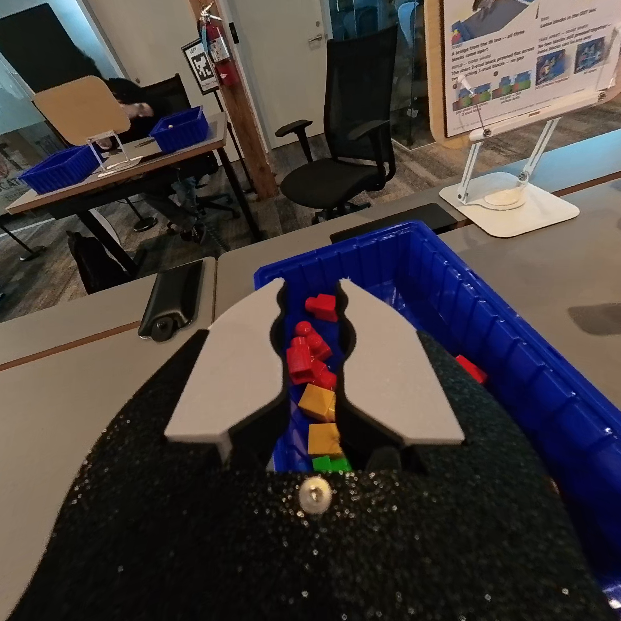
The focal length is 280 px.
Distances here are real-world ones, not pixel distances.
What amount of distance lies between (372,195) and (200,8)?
159.1cm

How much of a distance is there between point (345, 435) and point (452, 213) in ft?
2.09

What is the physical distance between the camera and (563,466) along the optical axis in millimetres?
262

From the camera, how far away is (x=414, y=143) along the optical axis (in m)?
2.70

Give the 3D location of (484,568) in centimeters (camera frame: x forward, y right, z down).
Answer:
(4.3, 2.6, 3.9)

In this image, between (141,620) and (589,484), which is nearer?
(141,620)

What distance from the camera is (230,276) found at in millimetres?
615

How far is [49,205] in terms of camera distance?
5.003 feet

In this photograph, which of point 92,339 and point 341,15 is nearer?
point 92,339

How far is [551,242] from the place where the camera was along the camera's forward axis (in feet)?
1.56

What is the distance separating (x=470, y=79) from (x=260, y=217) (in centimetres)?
213.3

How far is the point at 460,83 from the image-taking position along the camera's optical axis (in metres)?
0.41

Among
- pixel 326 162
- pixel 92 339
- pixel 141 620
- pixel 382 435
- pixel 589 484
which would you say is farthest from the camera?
pixel 326 162

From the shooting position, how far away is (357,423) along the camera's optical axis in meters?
0.07

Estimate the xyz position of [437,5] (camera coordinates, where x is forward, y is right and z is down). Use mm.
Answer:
(367, 173, -419)

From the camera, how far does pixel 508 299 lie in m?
0.42

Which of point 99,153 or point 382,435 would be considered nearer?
point 382,435

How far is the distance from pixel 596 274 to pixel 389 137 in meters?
1.32

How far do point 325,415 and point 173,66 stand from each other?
12.841 feet

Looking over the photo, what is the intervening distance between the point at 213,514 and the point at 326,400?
1.009 ft

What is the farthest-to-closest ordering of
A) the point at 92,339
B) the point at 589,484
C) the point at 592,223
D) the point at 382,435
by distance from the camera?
the point at 92,339 > the point at 592,223 > the point at 589,484 > the point at 382,435

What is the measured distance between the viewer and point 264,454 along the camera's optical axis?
0.33 m

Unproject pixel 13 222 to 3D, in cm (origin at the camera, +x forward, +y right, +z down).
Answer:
(370.6, -397.0, -118.0)
